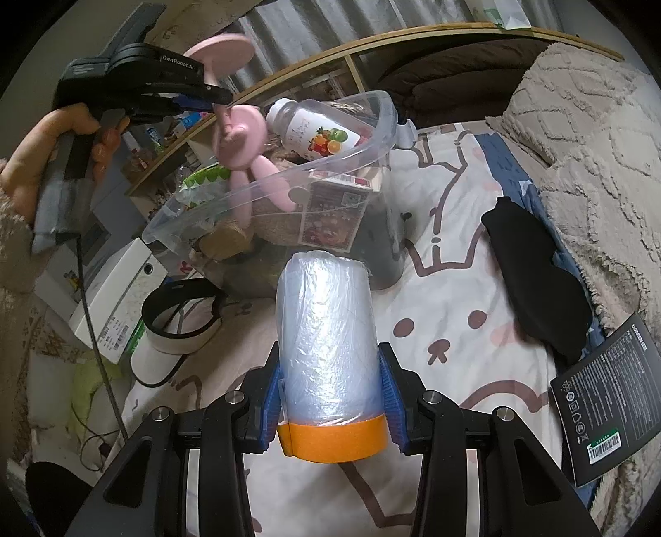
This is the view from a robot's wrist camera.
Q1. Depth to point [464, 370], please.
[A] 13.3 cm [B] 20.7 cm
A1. B

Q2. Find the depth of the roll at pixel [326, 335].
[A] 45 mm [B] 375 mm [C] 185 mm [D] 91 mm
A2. D

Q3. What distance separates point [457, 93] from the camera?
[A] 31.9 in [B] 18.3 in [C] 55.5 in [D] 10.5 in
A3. B

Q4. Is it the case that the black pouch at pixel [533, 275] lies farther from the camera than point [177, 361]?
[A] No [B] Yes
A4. A

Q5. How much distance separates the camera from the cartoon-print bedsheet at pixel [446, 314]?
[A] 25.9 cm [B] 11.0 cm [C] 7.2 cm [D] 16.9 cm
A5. A

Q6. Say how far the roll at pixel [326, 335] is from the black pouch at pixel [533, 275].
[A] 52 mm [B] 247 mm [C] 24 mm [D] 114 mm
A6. B

